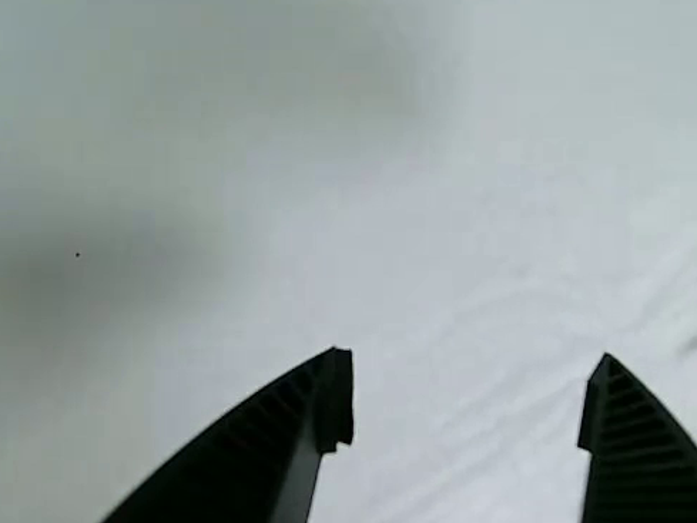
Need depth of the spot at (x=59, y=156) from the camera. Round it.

Roughly 21cm

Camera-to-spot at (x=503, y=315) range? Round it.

Roughly 21cm

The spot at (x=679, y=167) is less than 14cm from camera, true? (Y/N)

N

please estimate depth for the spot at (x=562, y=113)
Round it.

Roughly 22cm

